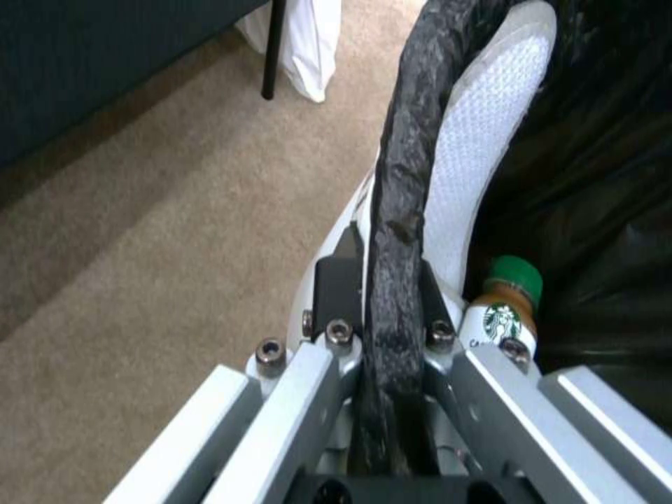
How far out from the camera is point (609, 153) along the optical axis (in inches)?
7.77

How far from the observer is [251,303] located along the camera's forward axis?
515mm

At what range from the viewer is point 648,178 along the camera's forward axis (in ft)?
0.628

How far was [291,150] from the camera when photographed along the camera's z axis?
67.4 centimetres

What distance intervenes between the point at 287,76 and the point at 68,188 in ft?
1.467

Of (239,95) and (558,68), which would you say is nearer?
(558,68)

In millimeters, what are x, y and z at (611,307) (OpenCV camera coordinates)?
(178, 27, 218)

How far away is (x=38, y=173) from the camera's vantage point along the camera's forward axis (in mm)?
492

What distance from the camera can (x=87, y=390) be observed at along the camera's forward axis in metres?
0.403

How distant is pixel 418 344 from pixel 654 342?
0.201 metres

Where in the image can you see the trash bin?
(402, 176)

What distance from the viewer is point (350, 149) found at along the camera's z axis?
0.732 meters

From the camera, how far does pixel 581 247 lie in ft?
0.732

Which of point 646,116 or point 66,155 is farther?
point 66,155

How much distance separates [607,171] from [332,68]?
0.569 meters

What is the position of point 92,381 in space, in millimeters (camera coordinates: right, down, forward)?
(-292, 117, 408)

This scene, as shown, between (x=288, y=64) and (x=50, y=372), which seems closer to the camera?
(x=50, y=372)

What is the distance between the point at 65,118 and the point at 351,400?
38.5cm
